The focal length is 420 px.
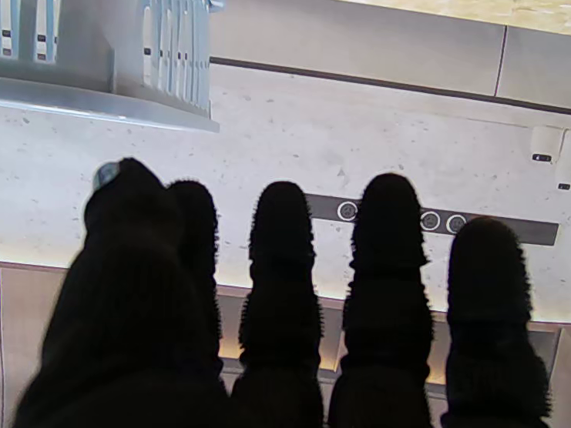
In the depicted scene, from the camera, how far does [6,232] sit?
66.0cm

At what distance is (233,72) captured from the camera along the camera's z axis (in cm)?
59.3

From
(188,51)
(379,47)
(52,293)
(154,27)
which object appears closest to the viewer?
(154,27)

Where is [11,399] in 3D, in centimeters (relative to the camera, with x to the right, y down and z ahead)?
(-46.3, 31.6, 71.1)

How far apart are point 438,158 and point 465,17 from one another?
18.3 cm

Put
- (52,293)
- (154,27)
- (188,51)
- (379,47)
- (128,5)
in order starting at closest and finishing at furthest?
(128,5), (154,27), (188,51), (379,47), (52,293)

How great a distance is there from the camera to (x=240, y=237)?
638mm

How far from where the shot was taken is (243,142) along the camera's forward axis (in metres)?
0.608

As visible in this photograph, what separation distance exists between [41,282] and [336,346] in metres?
0.478

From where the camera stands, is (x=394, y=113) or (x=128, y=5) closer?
(x=128, y=5)

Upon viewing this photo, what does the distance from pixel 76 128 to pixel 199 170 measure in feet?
0.617

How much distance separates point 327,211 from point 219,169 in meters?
0.168

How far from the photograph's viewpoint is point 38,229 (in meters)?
0.657

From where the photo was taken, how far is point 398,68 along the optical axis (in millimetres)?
583

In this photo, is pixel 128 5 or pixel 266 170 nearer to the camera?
pixel 128 5

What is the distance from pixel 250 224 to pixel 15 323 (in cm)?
42.0

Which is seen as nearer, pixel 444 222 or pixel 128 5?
pixel 128 5

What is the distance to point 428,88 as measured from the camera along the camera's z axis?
1.926 ft

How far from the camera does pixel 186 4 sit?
1.189ft

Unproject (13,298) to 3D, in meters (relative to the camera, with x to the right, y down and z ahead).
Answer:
(-0.432, 0.135, 0.677)

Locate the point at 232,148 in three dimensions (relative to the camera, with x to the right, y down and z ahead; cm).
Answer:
(-7.5, -9.2, 61.1)

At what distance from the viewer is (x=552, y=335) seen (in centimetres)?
65.9

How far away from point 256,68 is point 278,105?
5.6 centimetres
